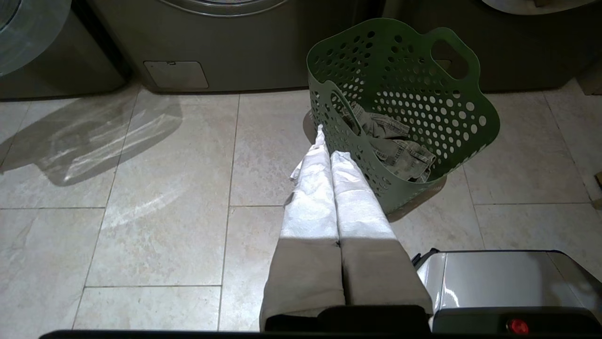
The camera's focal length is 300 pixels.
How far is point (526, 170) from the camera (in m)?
0.86
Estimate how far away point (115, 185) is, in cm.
84.2
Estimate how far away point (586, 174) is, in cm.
84.9
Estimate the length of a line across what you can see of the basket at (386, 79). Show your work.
Physical size: about 41.0 cm
Edges: (352, 27), (448, 172)
Apparent size = sqrt((448 - 352)^2 + (172 - 27)^2) = 174 px
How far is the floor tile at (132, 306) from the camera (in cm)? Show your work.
Physical size: about 32.7 cm
Edges: (79, 306), (218, 308)
Apparent size = sqrt((218 - 79)^2 + (308 - 306)^2) = 139 px
Distance from the camera = focal length * physical size / apparent size = 300 * 32.7 / 139 = 70.6 cm
